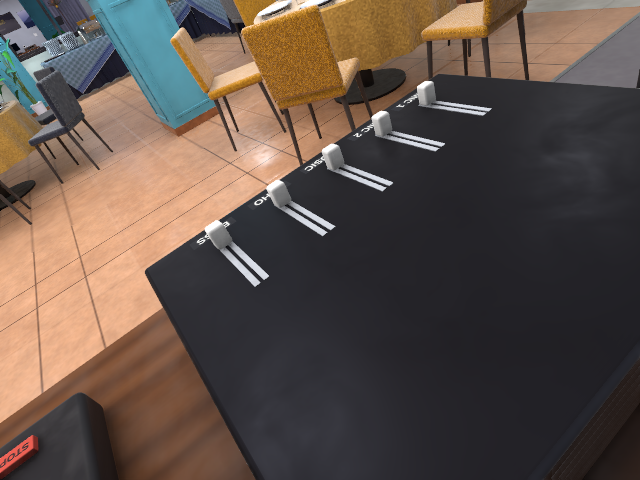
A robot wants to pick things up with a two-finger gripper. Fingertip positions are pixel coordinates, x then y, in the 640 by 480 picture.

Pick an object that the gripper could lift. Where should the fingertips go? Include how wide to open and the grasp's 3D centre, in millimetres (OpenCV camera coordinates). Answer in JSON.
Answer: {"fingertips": [[320, 172], [347, 154]], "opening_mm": 37, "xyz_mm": [15, -79, 405]}

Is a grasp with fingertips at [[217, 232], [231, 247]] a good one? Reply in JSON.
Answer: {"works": true}

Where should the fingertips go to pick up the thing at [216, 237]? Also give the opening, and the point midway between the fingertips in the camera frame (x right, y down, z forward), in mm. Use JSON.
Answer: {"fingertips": [[199, 245], [247, 235]], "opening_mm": 52, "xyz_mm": [-90, 1, 364]}

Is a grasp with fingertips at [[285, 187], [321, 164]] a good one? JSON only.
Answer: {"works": false, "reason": "misses"}

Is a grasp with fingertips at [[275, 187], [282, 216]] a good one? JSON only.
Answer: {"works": true}

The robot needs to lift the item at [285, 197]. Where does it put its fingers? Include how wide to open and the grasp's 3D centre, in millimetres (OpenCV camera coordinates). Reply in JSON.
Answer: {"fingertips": [[262, 212], [301, 187]], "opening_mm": 46, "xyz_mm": [-37, -39, 384]}

